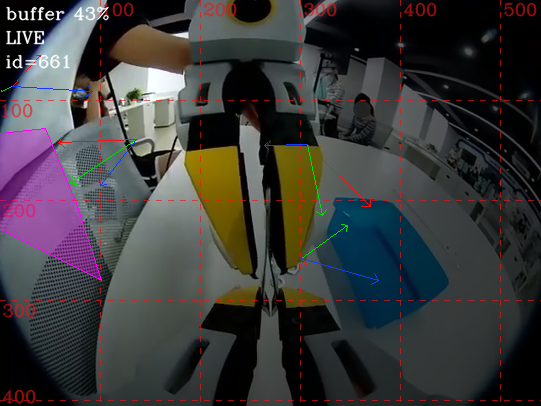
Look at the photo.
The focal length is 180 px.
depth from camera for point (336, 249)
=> 22cm
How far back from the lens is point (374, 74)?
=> 281cm
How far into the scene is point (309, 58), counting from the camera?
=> 317cm
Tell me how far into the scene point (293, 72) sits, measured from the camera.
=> 9cm
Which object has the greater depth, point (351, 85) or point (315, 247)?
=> point (351, 85)
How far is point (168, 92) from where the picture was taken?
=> 330cm
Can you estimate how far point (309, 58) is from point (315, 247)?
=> 477cm
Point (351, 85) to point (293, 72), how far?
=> 496cm
